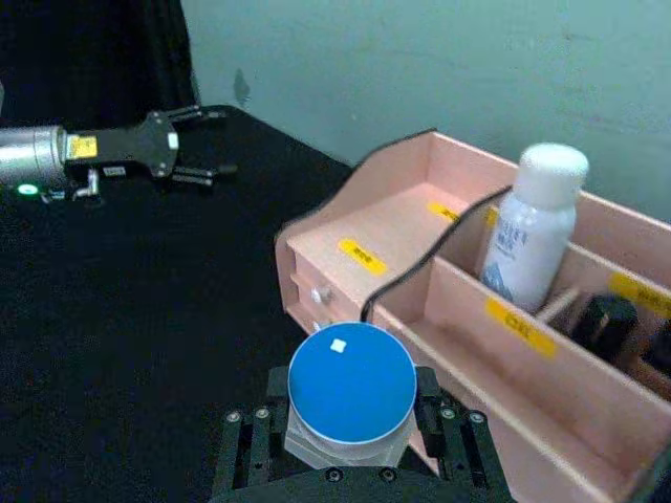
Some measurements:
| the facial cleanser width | 4.4 centimetres. |
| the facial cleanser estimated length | 10.0 centimetres. |
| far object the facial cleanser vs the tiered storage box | The tiered storage box. |
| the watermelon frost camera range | 14.6 centimetres. |
